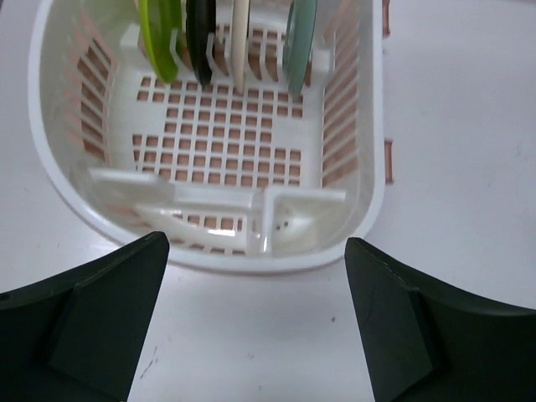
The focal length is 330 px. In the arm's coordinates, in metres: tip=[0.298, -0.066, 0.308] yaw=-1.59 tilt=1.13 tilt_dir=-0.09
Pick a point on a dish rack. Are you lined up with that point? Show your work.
Dish rack: pixel (257, 180)
Going straight down, the gripper lands at: (237, 259)
Error right in the picture ≈ 0.034 m
Error up in the picture ≈ 0.119 m
Picture right, in the arm's axes = (cos(yaw), sin(yaw)) = (cos(-1.59), sin(-1.59)) = (-0.019, -1.000)
Picture up, in the arm's axes = (-sin(yaw), cos(yaw)) = (1.000, -0.019)
Move = error right × picture right + error up × picture up = 0.034 × (-0.019, -1.000) + 0.119 × (1.000, -0.019) = (0.118, -0.036) m
Target = tip + move = (0.298, -0.066) + (0.118, -0.036) = (0.416, -0.102) m
Distance to move = √(0.118² + (-0.036)²) = 0.123 m
Lined up (within 0.02 m)? 0.123 ≥ 0.02, so no
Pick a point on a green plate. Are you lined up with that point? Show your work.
Green plate: pixel (161, 16)
Going straight down, the gripper lands at: (237, 259)
Error right in the picture ≈ -0.093 m
Error up in the picture ≈ 0.283 m
Picture right, in the arm's axes = (cos(yaw), sin(yaw)) = (cos(-1.59), sin(-1.59)) = (-0.019, -1.000)
Picture up, in the arm's axes = (-sin(yaw), cos(yaw)) = (1.000, -0.019)
Move = error right × picture right + error up × picture up = -0.093 × (-0.019, -1.000) + 0.283 × (1.000, -0.019) = (0.285, 0.088) m
Target = tip + move = (0.298, -0.066) + (0.285, 0.088) = (0.583, 0.022) m
Distance to move = √(0.285² + 0.088²) = 0.298 m
Lined up (within 0.02 m)? 0.298 ≥ 0.02, so no
